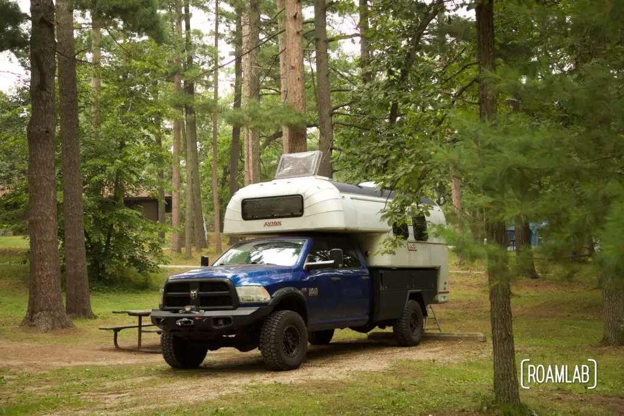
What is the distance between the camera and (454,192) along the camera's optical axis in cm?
3256

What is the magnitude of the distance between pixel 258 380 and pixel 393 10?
212 inches

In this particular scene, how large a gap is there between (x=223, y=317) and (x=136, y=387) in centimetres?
149

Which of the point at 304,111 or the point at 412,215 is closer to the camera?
the point at 412,215

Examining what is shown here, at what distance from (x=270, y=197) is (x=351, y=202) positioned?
54.5 inches

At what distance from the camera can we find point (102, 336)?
1534cm

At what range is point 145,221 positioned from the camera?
26.2 meters

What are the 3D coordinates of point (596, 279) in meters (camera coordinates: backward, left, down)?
(-4.77, -1.88, 0.47)

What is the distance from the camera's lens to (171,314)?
10148 millimetres

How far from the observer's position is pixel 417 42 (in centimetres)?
917

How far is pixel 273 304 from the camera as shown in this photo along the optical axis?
10.1 m

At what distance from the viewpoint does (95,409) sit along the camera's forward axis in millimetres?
7617

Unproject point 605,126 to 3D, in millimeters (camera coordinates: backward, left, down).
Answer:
(-5082, -2056, -568)

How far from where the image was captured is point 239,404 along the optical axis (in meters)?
7.69

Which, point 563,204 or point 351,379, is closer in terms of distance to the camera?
point 563,204

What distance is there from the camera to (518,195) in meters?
4.81

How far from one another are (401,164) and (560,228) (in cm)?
377

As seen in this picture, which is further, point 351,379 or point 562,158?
point 351,379

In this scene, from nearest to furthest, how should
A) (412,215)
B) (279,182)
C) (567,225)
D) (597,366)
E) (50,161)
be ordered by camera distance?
(567,225) → (412,215) → (597,366) → (279,182) → (50,161)

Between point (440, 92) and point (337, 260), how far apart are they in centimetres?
322

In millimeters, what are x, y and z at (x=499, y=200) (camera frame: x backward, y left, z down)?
(-4840, -1251, -53)

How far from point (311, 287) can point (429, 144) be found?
4.94m

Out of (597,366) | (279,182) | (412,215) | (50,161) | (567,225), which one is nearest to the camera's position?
(567,225)
